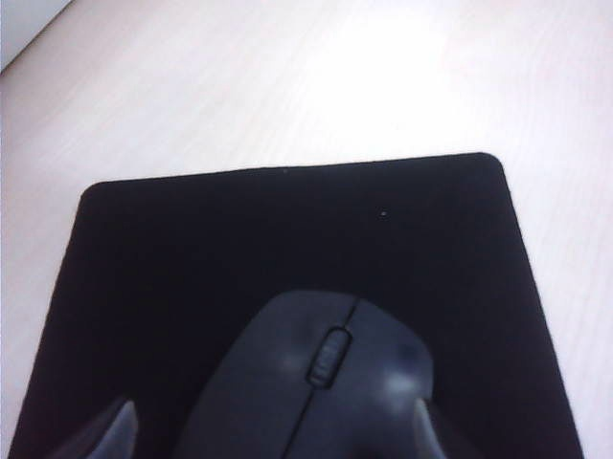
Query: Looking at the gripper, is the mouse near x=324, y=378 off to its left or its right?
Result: Right
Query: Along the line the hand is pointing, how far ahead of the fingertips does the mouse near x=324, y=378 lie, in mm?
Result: 19 millimetres
